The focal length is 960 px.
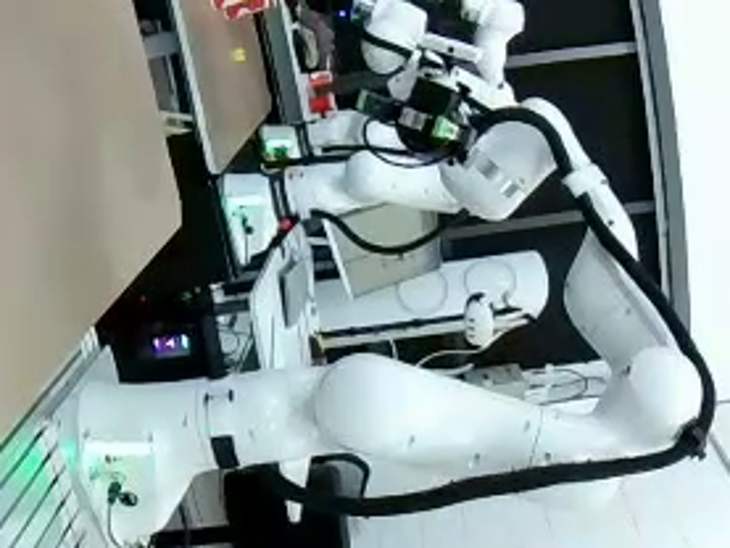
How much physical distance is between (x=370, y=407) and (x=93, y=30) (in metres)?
0.491

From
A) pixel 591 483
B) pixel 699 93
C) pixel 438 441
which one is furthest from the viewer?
pixel 699 93

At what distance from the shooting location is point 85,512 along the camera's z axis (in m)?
1.025

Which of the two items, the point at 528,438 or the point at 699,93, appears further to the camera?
the point at 699,93

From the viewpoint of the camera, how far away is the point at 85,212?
2.784ft

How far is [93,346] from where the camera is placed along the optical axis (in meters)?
1.185

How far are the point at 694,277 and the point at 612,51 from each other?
47.18 inches

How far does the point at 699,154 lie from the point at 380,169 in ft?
9.616

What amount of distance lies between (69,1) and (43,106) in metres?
0.171

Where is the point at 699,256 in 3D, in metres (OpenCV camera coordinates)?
(1.720, -0.116, 4.718)

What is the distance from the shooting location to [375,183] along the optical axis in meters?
2.186

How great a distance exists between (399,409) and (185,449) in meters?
0.251

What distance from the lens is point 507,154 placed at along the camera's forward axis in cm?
125.7

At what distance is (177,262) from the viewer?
7.136 feet

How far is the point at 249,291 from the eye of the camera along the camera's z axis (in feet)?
8.170

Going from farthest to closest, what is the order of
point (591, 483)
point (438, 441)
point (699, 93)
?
point (699, 93), point (591, 483), point (438, 441)

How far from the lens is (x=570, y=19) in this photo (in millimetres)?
4649

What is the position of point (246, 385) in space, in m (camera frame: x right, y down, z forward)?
(-0.133, 0.126, 1.071)

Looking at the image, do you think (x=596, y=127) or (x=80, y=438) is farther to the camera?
(x=596, y=127)

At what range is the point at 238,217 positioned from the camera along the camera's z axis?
7.272 feet

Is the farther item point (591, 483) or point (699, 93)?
point (699, 93)

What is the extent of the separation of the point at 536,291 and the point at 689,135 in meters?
1.484

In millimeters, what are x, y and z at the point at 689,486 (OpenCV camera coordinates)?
(1469, 895, 4040)
